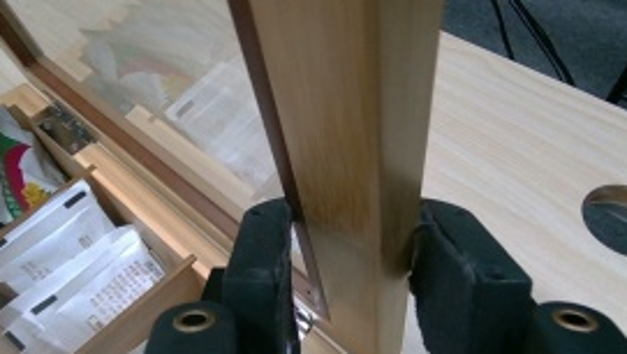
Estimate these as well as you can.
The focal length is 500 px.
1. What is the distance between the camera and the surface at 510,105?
approximately 34.0 cm
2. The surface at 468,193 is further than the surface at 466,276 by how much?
approximately 22.1 cm
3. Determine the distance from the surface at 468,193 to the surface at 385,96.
approximately 24.7 cm
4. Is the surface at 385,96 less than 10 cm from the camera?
yes
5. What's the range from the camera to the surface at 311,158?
approximately 8.0 cm
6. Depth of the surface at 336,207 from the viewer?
approximately 8.6 cm
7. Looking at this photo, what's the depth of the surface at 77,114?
approximately 22.6 cm
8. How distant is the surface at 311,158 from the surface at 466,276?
approximately 3.0 cm
